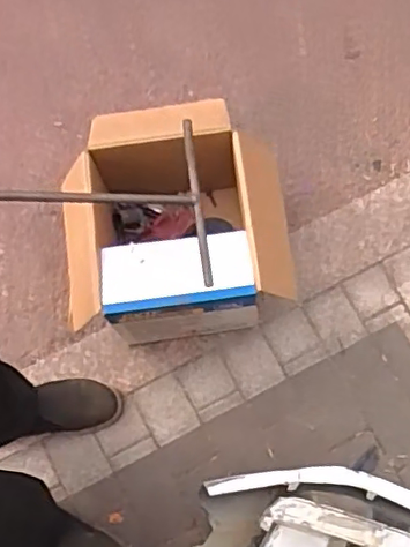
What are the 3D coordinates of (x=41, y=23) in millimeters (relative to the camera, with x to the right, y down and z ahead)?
(-373, -572, 1637)

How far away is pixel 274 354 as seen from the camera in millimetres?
1362

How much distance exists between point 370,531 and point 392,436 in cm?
53.1

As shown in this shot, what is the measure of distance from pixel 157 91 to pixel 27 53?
0.34 meters

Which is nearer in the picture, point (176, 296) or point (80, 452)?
point (176, 296)

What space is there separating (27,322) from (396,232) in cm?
81.0

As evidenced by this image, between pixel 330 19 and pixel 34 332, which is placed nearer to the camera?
pixel 34 332

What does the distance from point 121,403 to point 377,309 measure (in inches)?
22.05

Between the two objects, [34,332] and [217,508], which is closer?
[217,508]

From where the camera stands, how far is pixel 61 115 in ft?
5.17

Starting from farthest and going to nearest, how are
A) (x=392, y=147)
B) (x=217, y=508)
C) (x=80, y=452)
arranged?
(x=392, y=147) > (x=80, y=452) > (x=217, y=508)

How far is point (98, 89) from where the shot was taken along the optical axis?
1.58m

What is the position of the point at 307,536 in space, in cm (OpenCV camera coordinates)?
(12.7, 32.7, 79.9)

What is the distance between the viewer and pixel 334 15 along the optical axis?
1.62m

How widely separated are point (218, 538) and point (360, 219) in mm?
736

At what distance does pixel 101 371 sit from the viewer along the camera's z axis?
138.2 centimetres

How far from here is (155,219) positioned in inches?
55.76

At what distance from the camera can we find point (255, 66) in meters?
1.57

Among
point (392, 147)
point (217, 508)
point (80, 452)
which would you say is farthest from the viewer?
point (392, 147)

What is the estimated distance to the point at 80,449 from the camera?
1.34 metres

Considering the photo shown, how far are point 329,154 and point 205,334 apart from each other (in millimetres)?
498

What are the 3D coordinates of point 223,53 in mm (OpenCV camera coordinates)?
(46, -503, 1584)

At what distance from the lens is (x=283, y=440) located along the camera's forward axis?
4.279 feet
